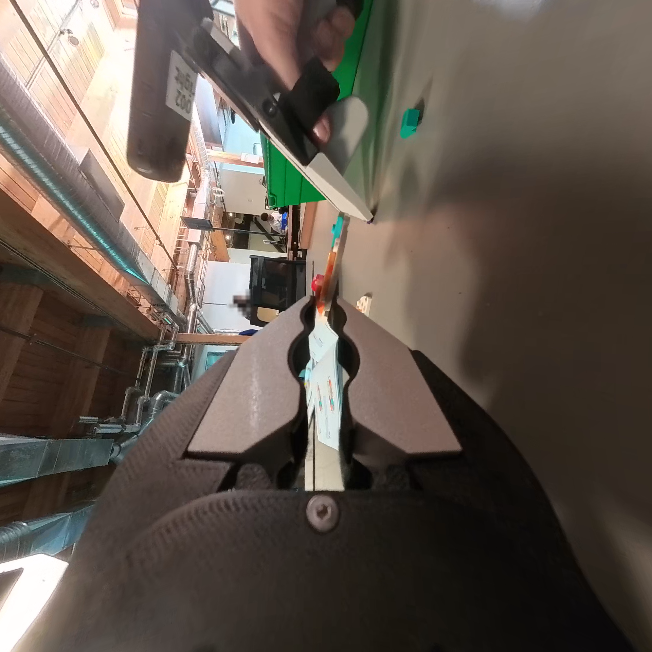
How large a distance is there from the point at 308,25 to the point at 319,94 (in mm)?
44

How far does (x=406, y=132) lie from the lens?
16.3 cm

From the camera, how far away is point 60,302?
11.182 ft

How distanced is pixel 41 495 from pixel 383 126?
4.81 meters

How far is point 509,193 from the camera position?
0.09m

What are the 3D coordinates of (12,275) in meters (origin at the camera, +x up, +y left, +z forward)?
(0.500, 3.087, 2.696)

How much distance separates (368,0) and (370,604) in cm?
41.6

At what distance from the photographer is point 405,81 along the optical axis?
0.583ft

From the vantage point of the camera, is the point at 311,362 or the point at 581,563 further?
the point at 311,362

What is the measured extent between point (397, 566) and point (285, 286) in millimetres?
2292

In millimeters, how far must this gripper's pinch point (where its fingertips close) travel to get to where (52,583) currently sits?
877

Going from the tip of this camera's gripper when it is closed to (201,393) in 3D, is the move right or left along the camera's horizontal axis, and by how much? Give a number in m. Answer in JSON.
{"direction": "left", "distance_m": 0.036}

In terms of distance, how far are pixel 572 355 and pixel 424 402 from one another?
38 millimetres

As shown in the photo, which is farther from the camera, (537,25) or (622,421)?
(537,25)

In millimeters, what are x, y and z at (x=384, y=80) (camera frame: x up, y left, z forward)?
(195, -47, 218)

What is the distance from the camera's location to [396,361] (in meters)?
0.09

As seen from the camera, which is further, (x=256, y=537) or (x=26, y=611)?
(x=26, y=611)

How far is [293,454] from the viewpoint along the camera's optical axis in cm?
7.4

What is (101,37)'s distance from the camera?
12.821 feet

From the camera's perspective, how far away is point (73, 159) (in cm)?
240.0

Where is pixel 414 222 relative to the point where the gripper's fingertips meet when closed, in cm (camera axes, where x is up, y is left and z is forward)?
(4.5, -5.1, 0.5)

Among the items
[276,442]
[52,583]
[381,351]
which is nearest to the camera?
[276,442]

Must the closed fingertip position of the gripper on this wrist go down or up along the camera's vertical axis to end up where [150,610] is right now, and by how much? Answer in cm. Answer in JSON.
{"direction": "down", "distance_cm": 5.6}

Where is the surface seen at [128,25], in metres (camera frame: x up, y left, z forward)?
(4.738, 3.117, 4.310)

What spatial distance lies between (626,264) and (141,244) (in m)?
5.74

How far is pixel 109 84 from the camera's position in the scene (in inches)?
150.68

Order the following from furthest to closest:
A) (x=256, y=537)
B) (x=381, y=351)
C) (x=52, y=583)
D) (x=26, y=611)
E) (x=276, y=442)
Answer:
(x=52, y=583), (x=26, y=611), (x=381, y=351), (x=276, y=442), (x=256, y=537)
